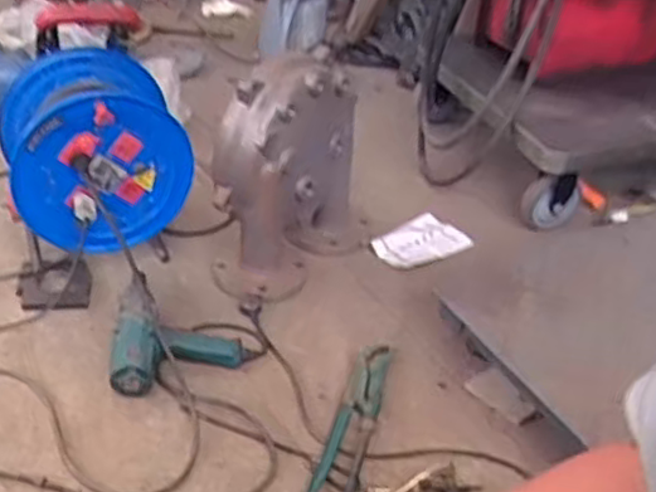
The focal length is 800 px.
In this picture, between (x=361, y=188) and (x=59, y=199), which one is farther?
(x=361, y=188)

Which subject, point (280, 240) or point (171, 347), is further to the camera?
point (280, 240)

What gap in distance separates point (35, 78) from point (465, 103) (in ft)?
3.389

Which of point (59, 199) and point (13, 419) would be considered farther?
point (59, 199)

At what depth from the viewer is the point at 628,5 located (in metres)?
1.920

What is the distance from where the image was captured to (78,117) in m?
1.211

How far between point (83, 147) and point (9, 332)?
32.7cm

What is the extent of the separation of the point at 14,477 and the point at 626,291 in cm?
101.8

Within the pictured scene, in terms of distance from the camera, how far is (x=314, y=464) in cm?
110.5

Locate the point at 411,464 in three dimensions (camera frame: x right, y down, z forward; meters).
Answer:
(0.117, 0.308, 1.111)

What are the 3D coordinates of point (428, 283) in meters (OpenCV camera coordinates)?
(0.179, 0.069, 1.452)

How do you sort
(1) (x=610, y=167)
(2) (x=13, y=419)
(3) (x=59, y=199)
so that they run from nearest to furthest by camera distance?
(2) (x=13, y=419)
(3) (x=59, y=199)
(1) (x=610, y=167)

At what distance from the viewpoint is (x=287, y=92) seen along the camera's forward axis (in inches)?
51.11

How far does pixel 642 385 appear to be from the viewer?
463 mm

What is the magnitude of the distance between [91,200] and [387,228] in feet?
1.999

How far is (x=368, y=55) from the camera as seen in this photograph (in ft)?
7.791

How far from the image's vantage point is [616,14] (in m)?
1.914

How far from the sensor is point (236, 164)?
4.283ft

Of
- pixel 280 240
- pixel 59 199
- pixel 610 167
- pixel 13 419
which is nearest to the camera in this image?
pixel 13 419

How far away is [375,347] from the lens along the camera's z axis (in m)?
1.304

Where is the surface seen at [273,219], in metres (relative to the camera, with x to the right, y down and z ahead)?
(-0.096, -0.046, 1.408)

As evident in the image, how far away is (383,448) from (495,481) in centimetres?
16.0

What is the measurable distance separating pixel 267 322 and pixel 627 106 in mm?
953
